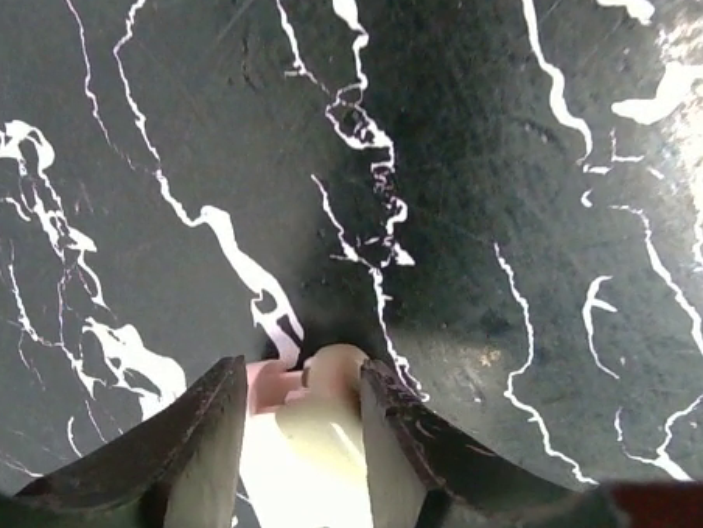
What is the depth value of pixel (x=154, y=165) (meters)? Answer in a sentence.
The range from the camera to pixel (x=154, y=165) is 0.165 meters.
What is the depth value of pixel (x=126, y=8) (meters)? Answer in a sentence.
The range from the camera to pixel (x=126, y=8) is 0.151 meters.
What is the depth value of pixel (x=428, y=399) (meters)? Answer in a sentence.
The range from the camera to pixel (x=428, y=399) is 0.170 meters.
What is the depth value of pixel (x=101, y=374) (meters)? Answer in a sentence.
The range from the camera to pixel (x=101, y=374) is 0.196 meters.
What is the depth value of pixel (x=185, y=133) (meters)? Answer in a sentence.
The range from the camera to pixel (x=185, y=133) is 0.159 meters.
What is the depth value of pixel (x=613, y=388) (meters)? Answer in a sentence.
The range from the camera to pixel (x=613, y=388) is 0.156 meters.
